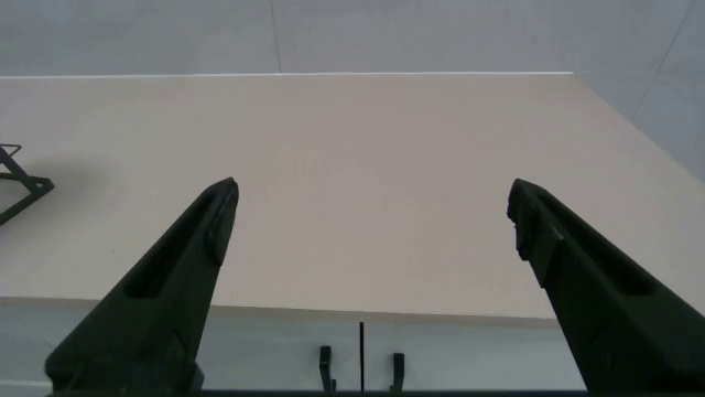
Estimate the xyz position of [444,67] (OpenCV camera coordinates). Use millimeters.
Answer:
(197, -274, 760)

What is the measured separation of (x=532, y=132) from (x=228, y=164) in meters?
0.420

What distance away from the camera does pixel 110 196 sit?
1.397 feet

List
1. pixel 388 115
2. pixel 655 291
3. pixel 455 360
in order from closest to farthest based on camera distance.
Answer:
pixel 655 291 < pixel 455 360 < pixel 388 115

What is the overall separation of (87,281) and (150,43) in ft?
1.968

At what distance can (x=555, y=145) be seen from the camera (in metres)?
0.486

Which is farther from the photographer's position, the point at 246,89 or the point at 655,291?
the point at 246,89

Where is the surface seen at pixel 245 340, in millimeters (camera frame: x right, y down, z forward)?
(-111, 149, 377)

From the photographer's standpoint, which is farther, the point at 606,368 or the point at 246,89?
the point at 246,89

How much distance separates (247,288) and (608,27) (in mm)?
829

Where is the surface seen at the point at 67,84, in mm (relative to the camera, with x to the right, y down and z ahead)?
(-524, -210, 661)

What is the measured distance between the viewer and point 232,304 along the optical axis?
0.327 m

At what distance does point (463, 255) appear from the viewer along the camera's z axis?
0.356 meters

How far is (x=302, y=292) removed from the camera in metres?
0.332

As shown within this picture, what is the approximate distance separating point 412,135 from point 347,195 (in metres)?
0.154

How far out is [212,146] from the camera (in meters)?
0.497

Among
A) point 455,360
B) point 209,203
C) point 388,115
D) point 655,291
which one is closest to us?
point 655,291

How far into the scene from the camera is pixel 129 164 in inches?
18.59

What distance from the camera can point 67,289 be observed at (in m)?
0.341

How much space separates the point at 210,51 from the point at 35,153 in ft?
1.276

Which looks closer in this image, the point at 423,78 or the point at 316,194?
the point at 316,194

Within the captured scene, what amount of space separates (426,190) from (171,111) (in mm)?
421

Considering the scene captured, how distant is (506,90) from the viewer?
60.3cm
